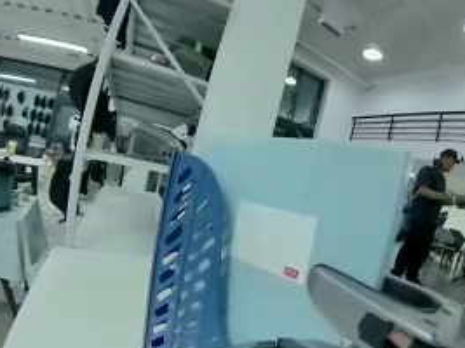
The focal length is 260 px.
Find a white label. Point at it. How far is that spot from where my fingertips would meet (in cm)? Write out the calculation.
Where the fingertips would meet: at (290, 330), depth ~ 11.0 cm
White label: at (270, 242), depth ~ 22.2 cm
Forward = object depth - fingertip depth = 22.2 - 11.0 = 11.2 cm
Right of the fingertips ~ -0.9 cm
Down from the fingertips ~ -2.5 cm
Straight-line distance = sqrt(forward**2 + right**2 + down**2) = sqrt(11.2**2 + (-0.9)**2 + (-2.5)**2) = 11.5 cm
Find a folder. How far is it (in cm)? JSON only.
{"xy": [187, 263], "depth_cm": 27.1}
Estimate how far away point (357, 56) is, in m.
6.56
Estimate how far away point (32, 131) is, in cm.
412.0
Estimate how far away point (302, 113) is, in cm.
715.5
